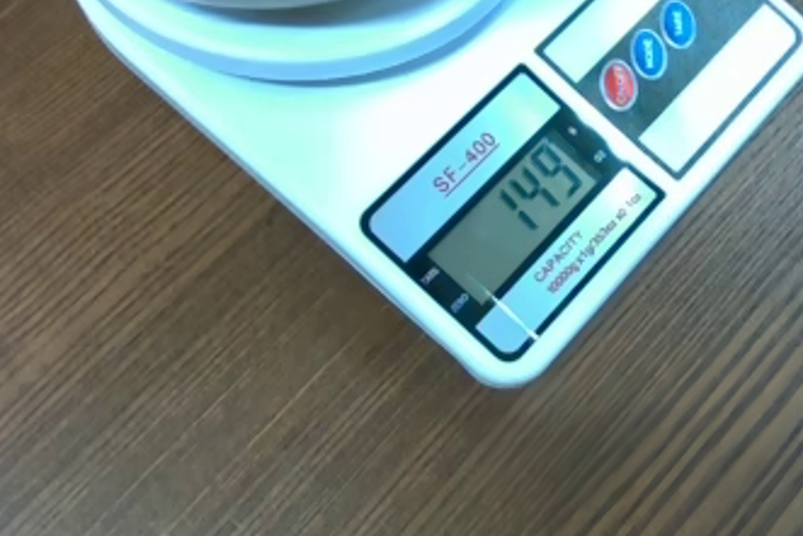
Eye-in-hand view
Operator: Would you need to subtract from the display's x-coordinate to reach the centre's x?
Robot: yes
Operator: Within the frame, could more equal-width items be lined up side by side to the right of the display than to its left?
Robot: no
